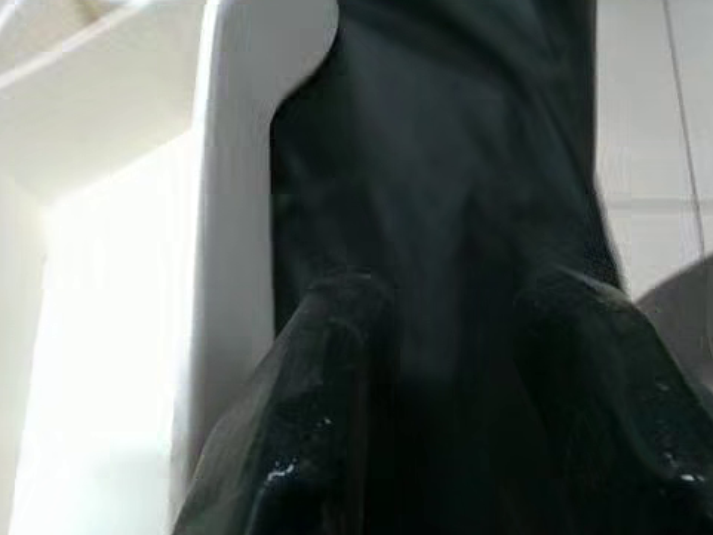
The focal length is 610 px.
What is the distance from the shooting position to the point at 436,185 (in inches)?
5.34

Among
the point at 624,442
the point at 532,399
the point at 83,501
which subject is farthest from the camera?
the point at 83,501

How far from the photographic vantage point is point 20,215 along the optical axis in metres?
0.157

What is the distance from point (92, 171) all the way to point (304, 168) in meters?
0.059

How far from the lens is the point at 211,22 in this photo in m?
0.108

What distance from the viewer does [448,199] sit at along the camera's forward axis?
0.133 meters

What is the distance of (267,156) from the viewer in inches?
5.41

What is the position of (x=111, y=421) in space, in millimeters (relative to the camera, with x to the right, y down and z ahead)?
(-51, 33, 131)

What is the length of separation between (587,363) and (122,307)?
10.9cm

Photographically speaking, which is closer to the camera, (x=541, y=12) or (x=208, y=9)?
(x=208, y=9)

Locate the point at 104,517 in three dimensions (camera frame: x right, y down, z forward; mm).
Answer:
(-49, 49, 123)

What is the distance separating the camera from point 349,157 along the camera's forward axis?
141 millimetres

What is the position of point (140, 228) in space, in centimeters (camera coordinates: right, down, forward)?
(-5.2, -0.9, 15.0)

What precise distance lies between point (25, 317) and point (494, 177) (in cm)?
11.5

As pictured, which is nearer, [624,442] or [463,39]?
[624,442]

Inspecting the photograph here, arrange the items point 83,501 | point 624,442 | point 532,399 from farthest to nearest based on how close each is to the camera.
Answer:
point 83,501, point 532,399, point 624,442

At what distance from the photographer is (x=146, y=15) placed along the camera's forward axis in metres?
0.136

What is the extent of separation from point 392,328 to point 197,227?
0.034 metres

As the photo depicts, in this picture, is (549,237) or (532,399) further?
(549,237)

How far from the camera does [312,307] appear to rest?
0.270 feet

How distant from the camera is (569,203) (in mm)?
133

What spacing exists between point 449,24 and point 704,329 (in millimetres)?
277

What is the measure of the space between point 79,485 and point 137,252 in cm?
5.2
